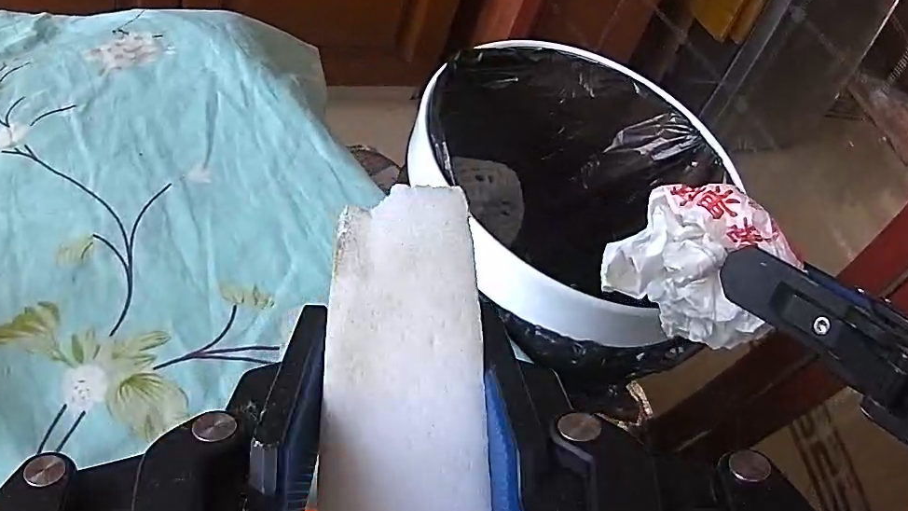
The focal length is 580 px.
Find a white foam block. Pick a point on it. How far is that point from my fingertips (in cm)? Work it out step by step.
Where the fingertips would meet: at (392, 326), depth ≈ 13.1 cm
White foam block: at (403, 452), depth ≈ 8.2 cm
Ahead = object depth − fingertip depth = 8.2 − 13.1 = -4.9 cm
Right of the fingertips ≈ 0.2 cm
Down from the fingertips ≈ 0.8 cm
Straight-line distance = √(ahead² + right² + down²) = √((-4.9)² + 0.2² + 0.8²) = 5.0 cm
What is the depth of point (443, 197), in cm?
11.4
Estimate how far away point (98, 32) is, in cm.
33.7
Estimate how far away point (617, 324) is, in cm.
22.8
